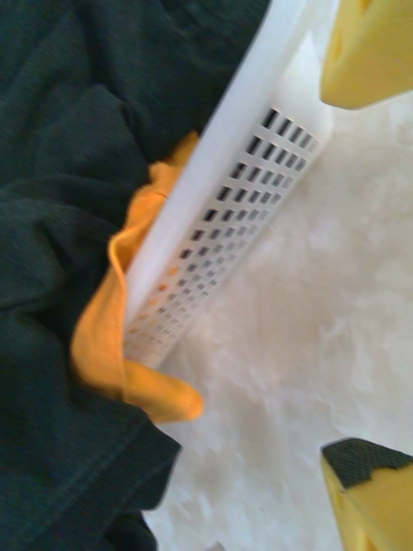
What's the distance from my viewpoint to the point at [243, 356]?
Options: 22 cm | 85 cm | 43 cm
22 cm
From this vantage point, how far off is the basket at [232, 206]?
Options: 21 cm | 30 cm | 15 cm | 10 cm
15 cm
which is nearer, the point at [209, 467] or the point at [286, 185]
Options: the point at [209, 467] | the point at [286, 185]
the point at [286, 185]
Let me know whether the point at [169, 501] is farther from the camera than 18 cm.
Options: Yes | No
Yes
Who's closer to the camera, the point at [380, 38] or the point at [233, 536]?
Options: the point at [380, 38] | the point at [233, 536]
the point at [380, 38]
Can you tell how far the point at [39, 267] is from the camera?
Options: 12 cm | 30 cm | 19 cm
12 cm
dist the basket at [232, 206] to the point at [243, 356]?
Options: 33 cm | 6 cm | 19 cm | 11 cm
11 cm
